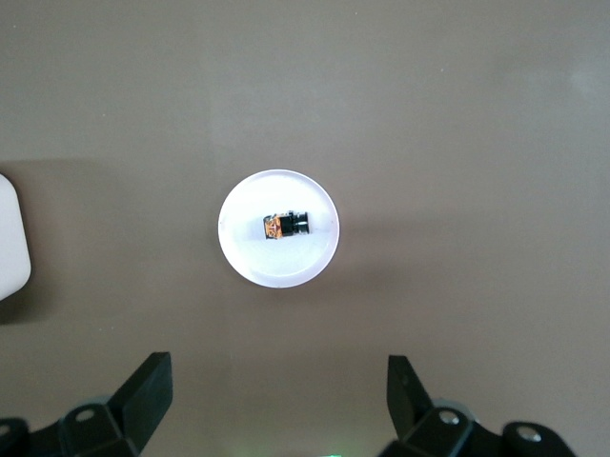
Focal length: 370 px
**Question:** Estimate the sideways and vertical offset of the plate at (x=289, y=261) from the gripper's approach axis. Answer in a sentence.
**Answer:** You'd move 1.4 centimetres to the left and 3.9 centimetres down.

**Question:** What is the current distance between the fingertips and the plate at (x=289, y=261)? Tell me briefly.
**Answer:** Roughly 42.9 centimetres.

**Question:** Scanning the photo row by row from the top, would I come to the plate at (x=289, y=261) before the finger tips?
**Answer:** Yes.

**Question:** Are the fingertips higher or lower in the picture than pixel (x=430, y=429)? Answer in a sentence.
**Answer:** The fingertips are higher in the picture.

